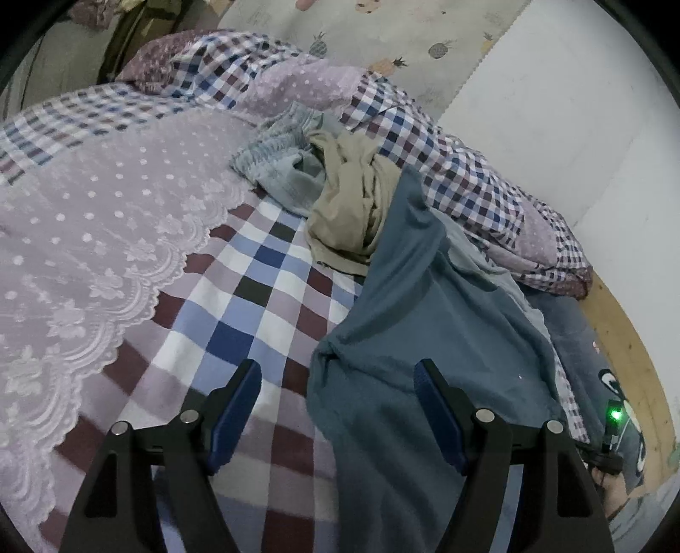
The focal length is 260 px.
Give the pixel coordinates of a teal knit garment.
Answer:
(404, 340)

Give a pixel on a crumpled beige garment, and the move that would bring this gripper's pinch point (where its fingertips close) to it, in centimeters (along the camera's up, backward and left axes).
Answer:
(349, 204), offset (12.4, -12.1, -1.5)

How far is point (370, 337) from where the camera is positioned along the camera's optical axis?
0.20 metres

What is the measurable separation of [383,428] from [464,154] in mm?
733

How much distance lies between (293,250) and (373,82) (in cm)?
59.3

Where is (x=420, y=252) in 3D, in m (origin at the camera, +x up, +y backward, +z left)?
(0.042, -0.250, -0.086)

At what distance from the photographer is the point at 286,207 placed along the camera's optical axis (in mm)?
283

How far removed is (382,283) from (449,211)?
558 millimetres

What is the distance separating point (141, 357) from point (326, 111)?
592mm

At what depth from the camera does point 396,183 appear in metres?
0.27

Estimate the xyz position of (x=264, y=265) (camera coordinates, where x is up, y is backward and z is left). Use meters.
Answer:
(0.023, -0.206, 0.057)

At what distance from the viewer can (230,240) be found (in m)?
0.21

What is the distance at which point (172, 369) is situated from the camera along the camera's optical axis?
111 mm

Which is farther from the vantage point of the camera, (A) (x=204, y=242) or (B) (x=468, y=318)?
(B) (x=468, y=318)

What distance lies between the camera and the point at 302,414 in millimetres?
137

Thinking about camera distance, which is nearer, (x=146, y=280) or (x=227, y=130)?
(x=146, y=280)

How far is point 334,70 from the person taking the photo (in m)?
0.46

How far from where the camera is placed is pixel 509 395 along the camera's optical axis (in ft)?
0.81

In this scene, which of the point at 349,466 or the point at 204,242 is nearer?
the point at 349,466

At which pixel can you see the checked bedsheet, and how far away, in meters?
(251, 298), 0.175 meters
